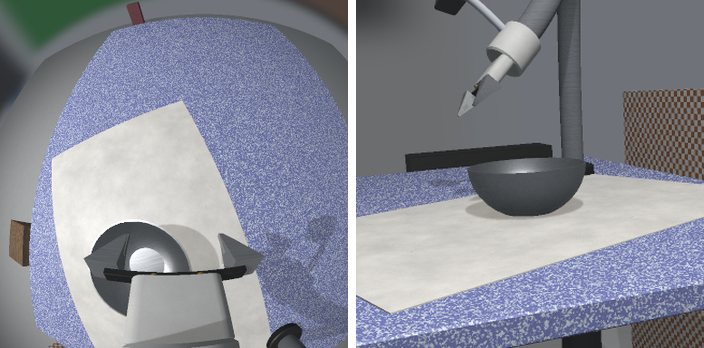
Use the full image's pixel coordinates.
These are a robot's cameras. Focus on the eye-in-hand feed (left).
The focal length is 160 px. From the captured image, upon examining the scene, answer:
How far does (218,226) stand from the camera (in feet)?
0.96

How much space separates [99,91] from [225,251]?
581 millimetres

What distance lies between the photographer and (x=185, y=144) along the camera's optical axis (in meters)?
0.36

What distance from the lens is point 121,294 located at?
235mm

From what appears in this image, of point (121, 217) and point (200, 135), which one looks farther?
point (200, 135)

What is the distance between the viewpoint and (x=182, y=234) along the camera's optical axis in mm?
296

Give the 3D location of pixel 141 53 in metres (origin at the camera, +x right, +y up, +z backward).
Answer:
(-0.126, 0.499, -0.528)

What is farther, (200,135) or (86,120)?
(86,120)

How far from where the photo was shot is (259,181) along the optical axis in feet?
1.02

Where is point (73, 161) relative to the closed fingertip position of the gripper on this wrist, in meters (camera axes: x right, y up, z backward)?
(-0.276, 0.095, -0.236)

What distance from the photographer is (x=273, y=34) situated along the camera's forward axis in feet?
1.73

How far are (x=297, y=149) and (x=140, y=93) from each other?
0.46 metres

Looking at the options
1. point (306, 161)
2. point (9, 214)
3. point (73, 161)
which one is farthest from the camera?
point (9, 214)

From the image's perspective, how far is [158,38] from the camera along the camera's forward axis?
56.4cm

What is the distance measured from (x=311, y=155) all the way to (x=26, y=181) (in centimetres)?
255.0

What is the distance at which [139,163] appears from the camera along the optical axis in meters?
0.36

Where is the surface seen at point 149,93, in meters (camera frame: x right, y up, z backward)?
(-0.071, 0.239, -0.431)

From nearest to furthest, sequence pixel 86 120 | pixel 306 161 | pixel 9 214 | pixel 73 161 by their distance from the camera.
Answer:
pixel 306 161 → pixel 73 161 → pixel 86 120 → pixel 9 214

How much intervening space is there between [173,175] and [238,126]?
19.6 cm

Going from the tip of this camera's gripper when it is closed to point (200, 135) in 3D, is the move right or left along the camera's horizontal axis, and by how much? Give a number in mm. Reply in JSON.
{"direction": "right", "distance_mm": 61}

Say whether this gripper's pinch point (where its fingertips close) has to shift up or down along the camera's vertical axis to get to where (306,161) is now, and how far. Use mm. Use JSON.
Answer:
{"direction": "up", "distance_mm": 91}

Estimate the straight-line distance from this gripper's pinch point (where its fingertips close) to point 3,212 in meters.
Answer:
2.90

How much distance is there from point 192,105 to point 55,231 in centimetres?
49.2

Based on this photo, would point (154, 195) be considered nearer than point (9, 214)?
Yes

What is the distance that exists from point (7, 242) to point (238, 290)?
272.7cm

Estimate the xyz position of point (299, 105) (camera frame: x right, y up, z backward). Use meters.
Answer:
(0.386, 0.206, -0.360)

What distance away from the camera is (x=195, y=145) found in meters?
0.35
